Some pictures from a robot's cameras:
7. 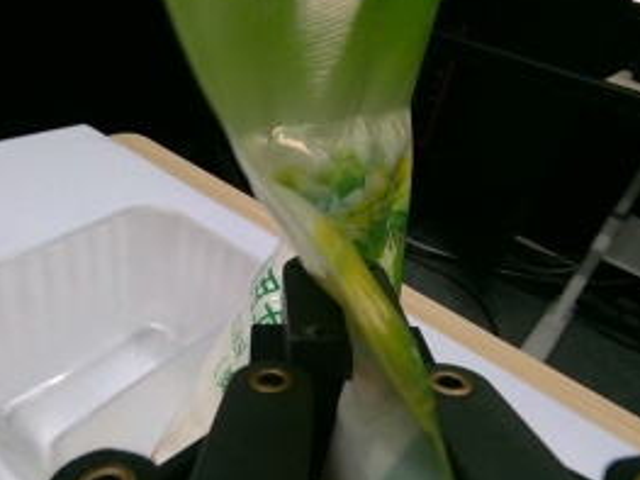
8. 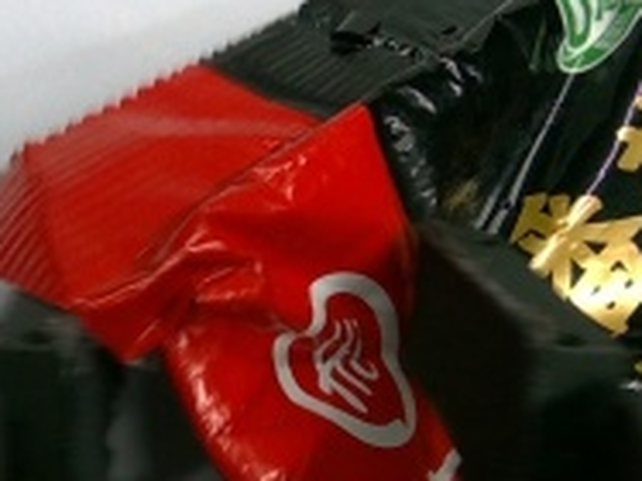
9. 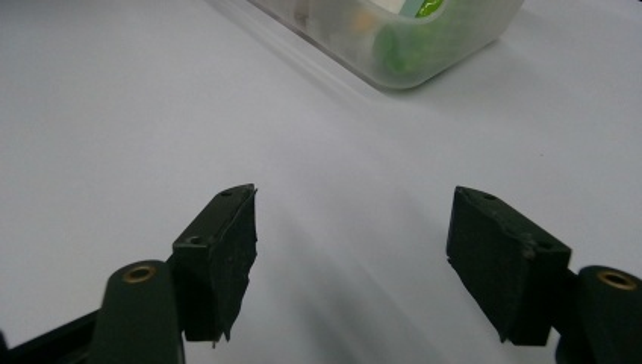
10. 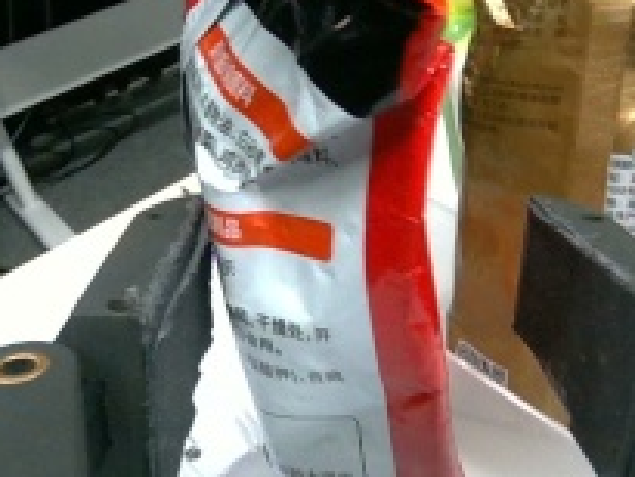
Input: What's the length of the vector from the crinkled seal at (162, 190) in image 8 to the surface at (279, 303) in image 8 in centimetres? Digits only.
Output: 2
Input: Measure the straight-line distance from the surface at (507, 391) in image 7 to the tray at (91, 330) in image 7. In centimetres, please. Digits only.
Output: 28
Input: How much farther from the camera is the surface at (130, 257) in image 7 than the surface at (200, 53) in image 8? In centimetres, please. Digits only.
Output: 18
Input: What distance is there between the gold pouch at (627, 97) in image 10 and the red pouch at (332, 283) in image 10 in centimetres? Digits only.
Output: 13
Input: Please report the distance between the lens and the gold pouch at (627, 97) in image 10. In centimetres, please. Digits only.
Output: 17
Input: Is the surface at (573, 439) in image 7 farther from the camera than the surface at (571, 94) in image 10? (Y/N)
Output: Y
